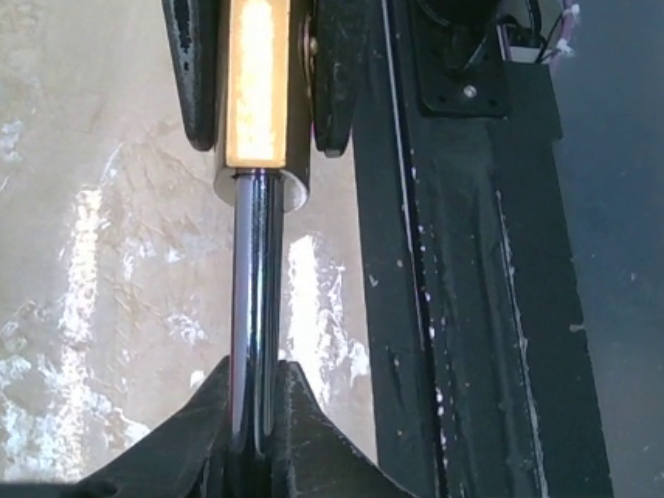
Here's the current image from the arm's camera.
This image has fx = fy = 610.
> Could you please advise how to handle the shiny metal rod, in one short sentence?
Grip it firmly and keep it steady, as its smooth surface could slip.
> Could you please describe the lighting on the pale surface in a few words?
Bright, with glaring reflections
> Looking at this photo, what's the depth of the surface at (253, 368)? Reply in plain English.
Approximately 0.101 m.
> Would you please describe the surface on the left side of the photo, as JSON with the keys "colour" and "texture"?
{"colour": "beige with whitish patches", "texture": "glossy and uneven"}
